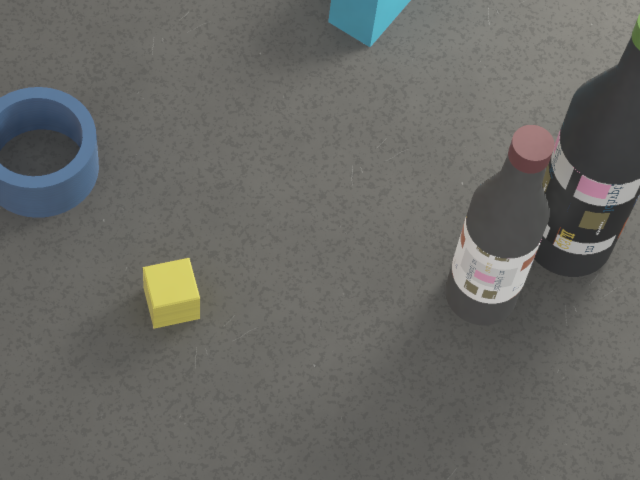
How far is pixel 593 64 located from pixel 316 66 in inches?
9.87

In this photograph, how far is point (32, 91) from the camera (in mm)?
1346

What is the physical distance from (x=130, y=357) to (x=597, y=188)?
38.9 cm

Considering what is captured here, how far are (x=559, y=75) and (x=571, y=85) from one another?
14 mm

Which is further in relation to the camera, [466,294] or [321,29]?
[321,29]

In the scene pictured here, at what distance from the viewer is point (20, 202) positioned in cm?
132.4

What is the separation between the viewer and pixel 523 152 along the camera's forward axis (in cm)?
113.4

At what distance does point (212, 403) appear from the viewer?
4.181 ft

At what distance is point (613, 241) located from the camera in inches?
51.94

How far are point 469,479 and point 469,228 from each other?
197mm

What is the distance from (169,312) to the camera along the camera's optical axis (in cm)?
128.3

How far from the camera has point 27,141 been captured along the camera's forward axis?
1.379m

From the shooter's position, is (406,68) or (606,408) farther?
(406,68)

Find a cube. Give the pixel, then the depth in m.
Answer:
[171,293], 1.276 m

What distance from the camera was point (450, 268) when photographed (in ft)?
4.327

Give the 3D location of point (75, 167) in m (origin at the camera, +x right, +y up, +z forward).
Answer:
(-0.198, 0.059, 1.314)

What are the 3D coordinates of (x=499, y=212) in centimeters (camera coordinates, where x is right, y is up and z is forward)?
(13.2, 2.0, 119.0)

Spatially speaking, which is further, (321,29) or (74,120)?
(321,29)
